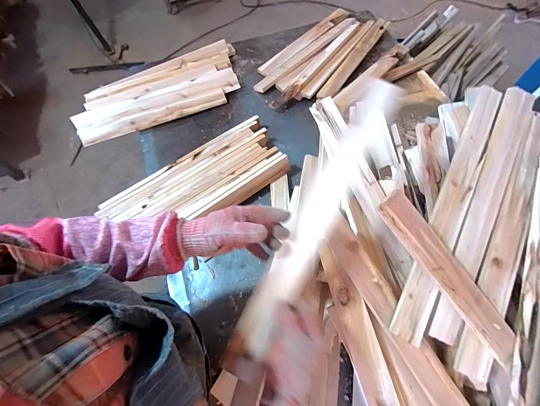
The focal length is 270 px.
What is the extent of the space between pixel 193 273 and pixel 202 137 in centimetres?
42.8

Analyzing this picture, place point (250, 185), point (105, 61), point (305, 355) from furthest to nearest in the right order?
1. point (105, 61)
2. point (250, 185)
3. point (305, 355)

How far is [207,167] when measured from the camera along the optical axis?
743 mm

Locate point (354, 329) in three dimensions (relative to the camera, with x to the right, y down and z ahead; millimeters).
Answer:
(147, 219, 473)

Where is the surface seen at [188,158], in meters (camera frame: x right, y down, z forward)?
(-0.227, -0.123, 0.761)

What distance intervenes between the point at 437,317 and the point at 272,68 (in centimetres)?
87.6

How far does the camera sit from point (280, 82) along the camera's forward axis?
3.031 ft

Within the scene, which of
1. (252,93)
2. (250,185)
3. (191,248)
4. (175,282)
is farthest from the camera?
(252,93)

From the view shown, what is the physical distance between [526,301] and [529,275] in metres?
0.044

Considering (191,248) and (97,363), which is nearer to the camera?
(97,363)

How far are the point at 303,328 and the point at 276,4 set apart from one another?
279.7 cm

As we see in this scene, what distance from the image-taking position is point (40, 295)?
0.219 metres

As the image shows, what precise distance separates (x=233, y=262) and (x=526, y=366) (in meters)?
0.570

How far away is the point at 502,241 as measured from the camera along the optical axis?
48.3 centimetres

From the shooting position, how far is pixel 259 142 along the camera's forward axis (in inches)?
30.89

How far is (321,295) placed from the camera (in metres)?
0.548

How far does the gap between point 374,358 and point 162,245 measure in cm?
39.1

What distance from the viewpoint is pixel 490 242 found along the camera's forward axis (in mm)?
482

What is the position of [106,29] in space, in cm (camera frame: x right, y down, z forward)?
(-120.3, -127.5, 200.1)

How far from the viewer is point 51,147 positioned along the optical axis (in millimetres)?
1572

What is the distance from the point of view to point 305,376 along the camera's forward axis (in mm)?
339

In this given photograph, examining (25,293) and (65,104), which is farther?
(65,104)

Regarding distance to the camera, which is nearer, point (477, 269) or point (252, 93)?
point (477, 269)
